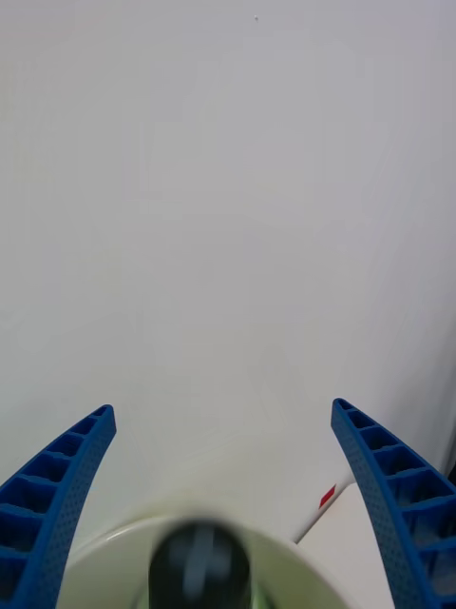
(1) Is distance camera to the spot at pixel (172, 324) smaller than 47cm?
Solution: Yep.
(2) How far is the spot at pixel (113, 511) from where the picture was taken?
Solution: That's 24.4cm.
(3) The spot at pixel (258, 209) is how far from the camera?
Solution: Somewhere near 27.0cm.
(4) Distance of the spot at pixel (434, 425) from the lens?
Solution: The camera is 76.6cm from the spot at pixel (434, 425).
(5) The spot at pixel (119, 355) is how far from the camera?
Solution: It's 21.8cm away.
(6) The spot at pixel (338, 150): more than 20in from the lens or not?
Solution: Nope.
